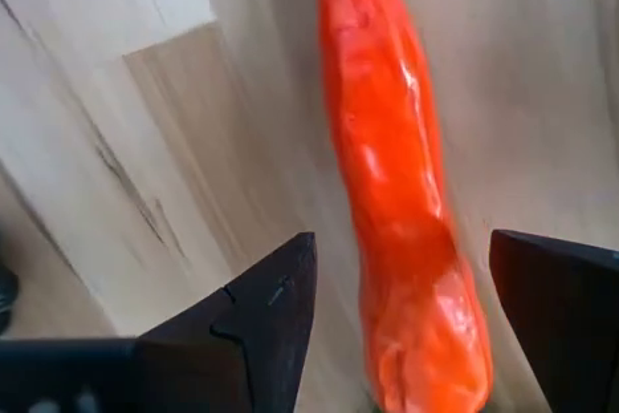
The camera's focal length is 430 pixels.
How far off is the red pepper from the hand's fingertips in centimeters?
Answer: 2.6 cm
